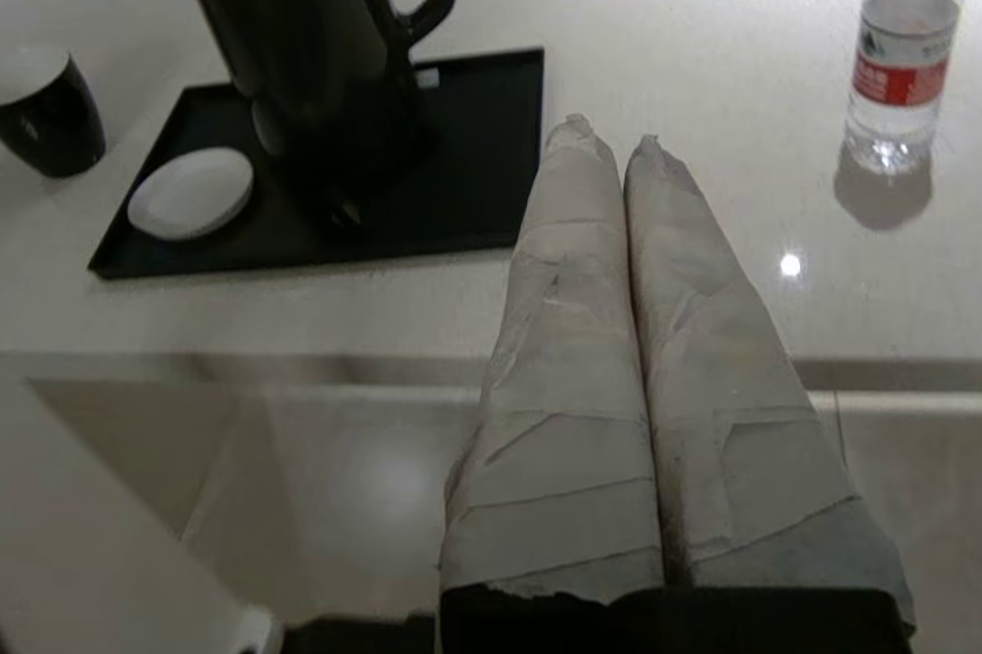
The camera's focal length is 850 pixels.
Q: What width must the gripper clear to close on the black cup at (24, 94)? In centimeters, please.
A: around 8 centimeters
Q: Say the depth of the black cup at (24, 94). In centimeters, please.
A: around 71 centimeters
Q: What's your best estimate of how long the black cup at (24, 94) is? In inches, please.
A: around 5 inches
